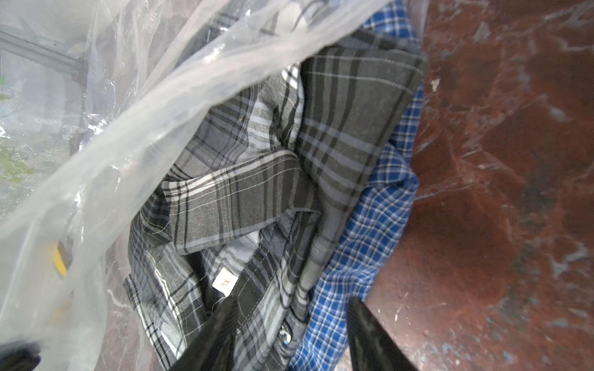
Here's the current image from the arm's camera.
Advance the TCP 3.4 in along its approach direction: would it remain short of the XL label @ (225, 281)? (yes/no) no
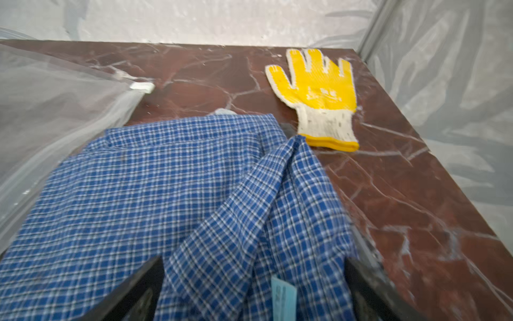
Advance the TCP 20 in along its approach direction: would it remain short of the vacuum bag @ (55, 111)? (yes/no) no
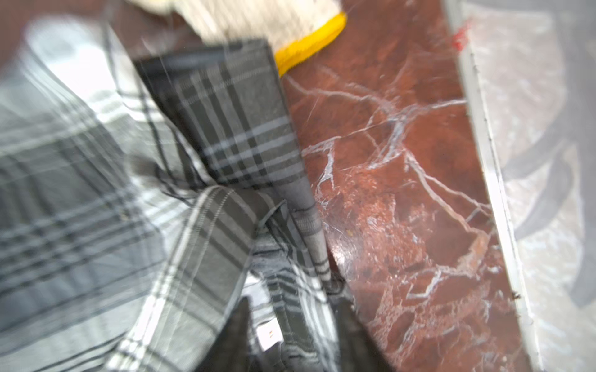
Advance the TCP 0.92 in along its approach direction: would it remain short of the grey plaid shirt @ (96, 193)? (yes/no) yes
